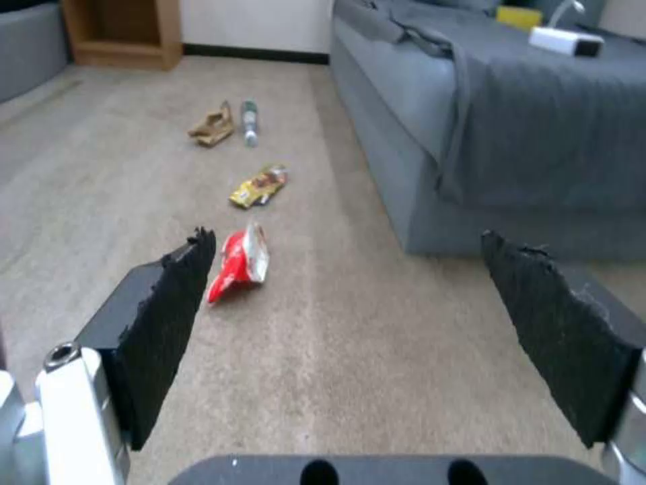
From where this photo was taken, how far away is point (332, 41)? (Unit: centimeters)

157.1 cm

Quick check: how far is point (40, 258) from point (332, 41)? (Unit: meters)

1.353 m

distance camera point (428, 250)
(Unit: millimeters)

688 mm

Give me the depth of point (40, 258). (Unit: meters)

0.596 m

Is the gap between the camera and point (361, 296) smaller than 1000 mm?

yep

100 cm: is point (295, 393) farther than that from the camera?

nope

